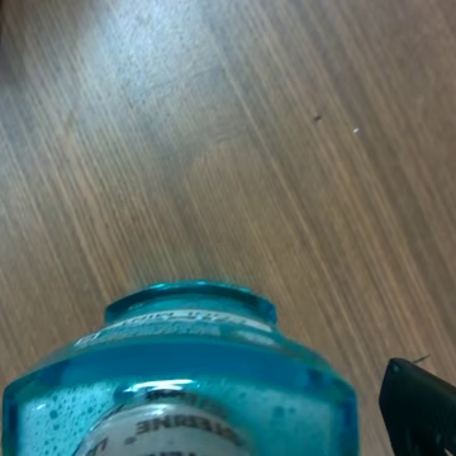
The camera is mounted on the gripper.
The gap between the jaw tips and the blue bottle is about 2cm.
